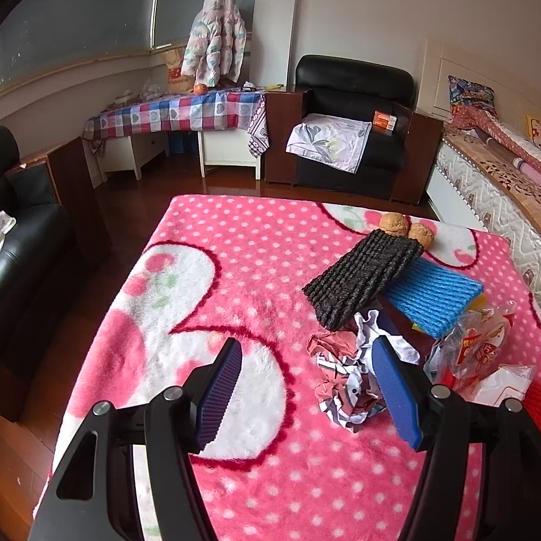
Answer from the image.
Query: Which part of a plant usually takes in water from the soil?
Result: The roots
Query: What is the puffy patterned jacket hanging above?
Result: The table with the checked cloth
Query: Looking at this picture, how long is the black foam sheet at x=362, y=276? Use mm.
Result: 89 millimetres.
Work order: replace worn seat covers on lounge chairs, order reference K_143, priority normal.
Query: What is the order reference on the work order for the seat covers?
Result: The order reference is K_143.
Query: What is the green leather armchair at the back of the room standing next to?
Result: The armchair at the back is black, not green, and it stands next to the table with the checked cloth.
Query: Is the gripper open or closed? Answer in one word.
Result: Open
